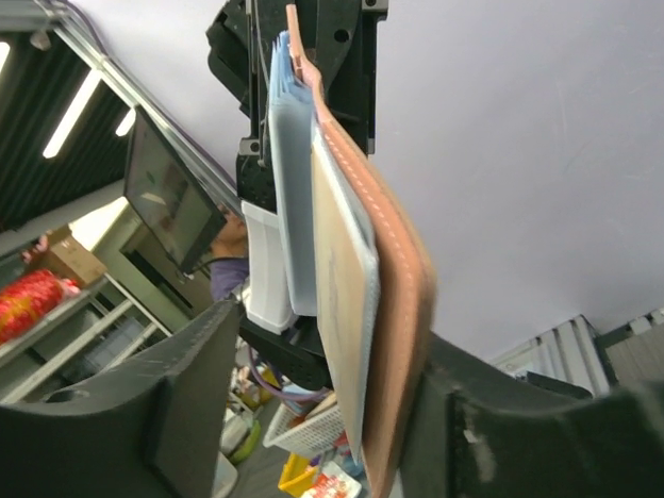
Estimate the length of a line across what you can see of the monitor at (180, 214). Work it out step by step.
Physical size: about 20.4 cm
Edge pixels: (130, 146), (208, 252)
Size in the image = sqrt((208 - 130)^2 + (252 - 146)^2) = 132 px
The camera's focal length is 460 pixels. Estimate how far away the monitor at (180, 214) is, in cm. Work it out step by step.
Depth = focal length * physical size / size in the image = 460 * 20.4 / 132 = 71.1 cm
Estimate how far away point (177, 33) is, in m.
0.664
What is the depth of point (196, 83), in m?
0.693
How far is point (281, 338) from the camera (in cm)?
51.7
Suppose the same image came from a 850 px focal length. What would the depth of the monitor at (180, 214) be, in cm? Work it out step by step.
Depth = focal length * physical size / size in the image = 850 * 20.4 / 132 = 131.4 cm
